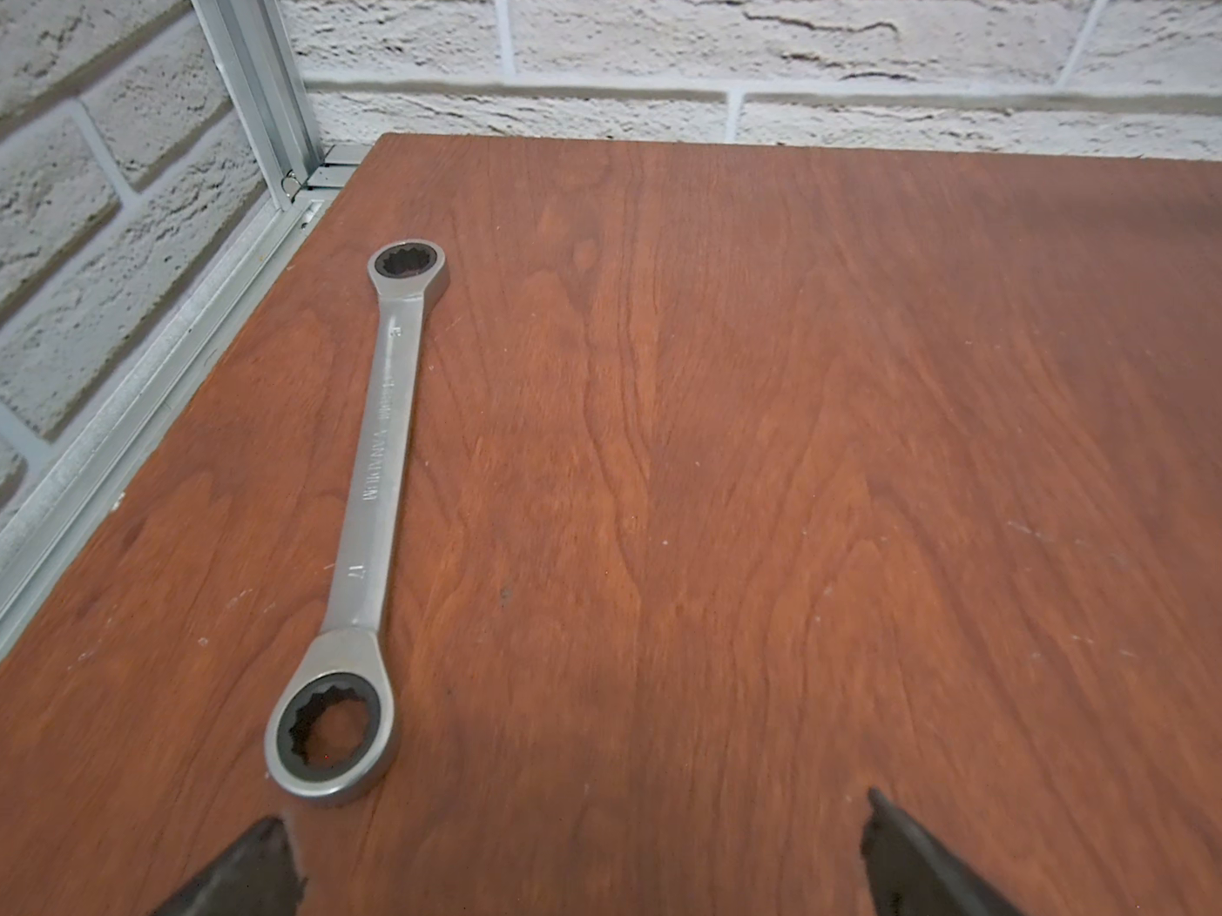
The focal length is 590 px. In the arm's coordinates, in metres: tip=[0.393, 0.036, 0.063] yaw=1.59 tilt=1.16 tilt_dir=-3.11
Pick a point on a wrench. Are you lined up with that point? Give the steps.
Wrench: at (340, 673)
Going straight down, the gripper lands at: (593, 888)
Gap right in the picture ≈ -0.068 m
Gap up in the picture ≈ 0.046 m
Picture right, in the arm's axes = (cos(yaw), sin(yaw)) = (cos(1.59), sin(1.59)) = (-0.019, 1.000)
Picture up, in the arm's axes = (-sin(yaw), cos(yaw)) = (-1.000, -0.019)
Move = gap right × picture right + gap up × picture up = -0.068 × (-0.019, 1.000) + 0.046 × (-1.000, -0.019) = (-0.045, -0.069) m
Goal = tip + move = (0.393, 0.036) + (-0.045, -0.069) = (0.348, -0.033) m
Distance to move = √((-0.045)² + (-0.069)²) = 0.082 m
Lined up (within 0.02 m)? 0.082 ≥ 0.02, so no
